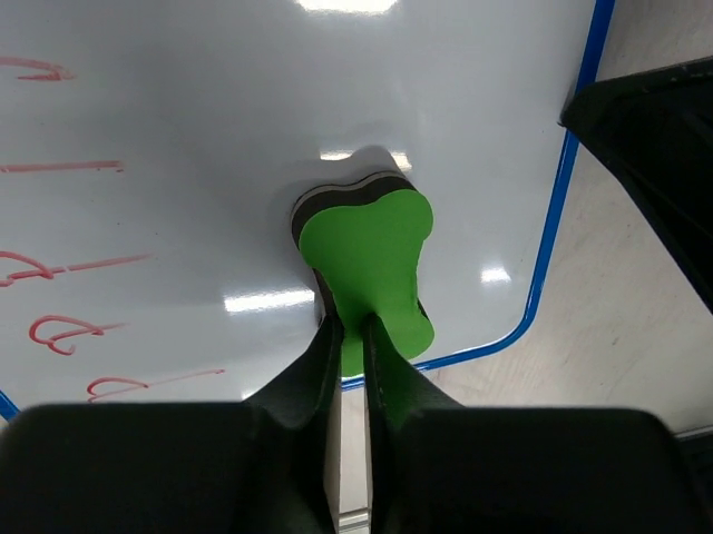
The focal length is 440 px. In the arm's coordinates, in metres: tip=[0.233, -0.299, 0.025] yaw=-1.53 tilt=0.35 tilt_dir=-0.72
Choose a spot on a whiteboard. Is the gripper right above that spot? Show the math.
Whiteboard: at (167, 127)
Where the gripper would land: (342, 290)
Offset right in the picture ≈ -0.045 m
Offset up in the picture ≈ 0.066 m
Picture right, in the arm's axes = (cos(yaw), sin(yaw)) = (cos(-1.53), sin(-1.53)) = (0.041, -0.999)
Picture up, in the arm's axes = (-sin(yaw), cos(yaw)) = (0.999, 0.041)
Move = offset right · picture right + offset up · picture up = -0.045 · (0.041, -0.999) + 0.066 · (0.999, 0.041) = (0.064, 0.048) m
Target = tip + move = (0.233, -0.299) + (0.064, 0.048) = (0.297, -0.251) m
Distance to move = √(0.064² + 0.048²) = 0.080 m
Lined up (within 0.02 m)? 0.080 ≥ 0.02, so no
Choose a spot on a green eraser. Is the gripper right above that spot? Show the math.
Green eraser: at (360, 233)
Where the gripper would land: (342, 290)
Offset right in the picture ≈ 0.003 m
Offset up in the picture ≈ 0.034 m
Picture right, in the arm's axes = (cos(yaw), sin(yaw)) = (cos(-1.53), sin(-1.53)) = (0.041, -0.999)
Picture up, in the arm's axes = (-sin(yaw), cos(yaw)) = (0.999, 0.041)
Move = offset right · picture right + offset up · picture up = 0.003 · (0.041, -0.999) + 0.034 · (0.999, 0.041) = (0.034, -0.002) m
Target = tip + move = (0.233, -0.299) + (0.034, -0.002) = (0.267, -0.301) m
Distance to move = √(0.034² + (-0.002)²) = 0.034 m
Lined up (within 0.02 m)? 0.034 ≥ 0.02, so no
